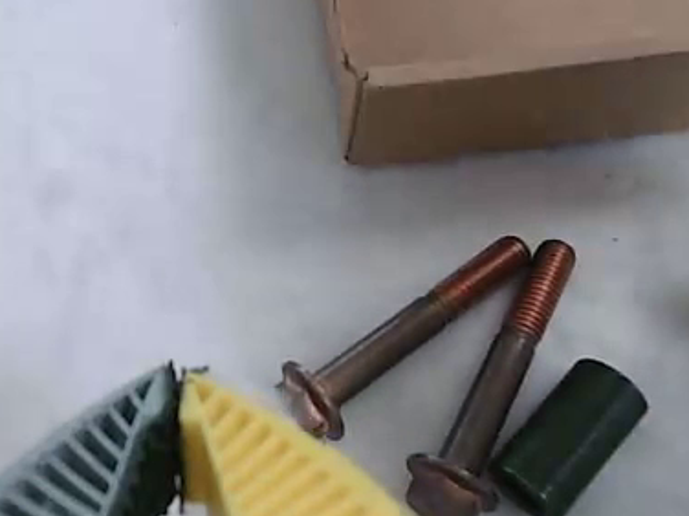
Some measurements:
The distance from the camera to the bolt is 20 centimetres.
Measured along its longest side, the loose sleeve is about 4 centimetres.
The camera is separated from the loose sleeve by 18 centimetres.
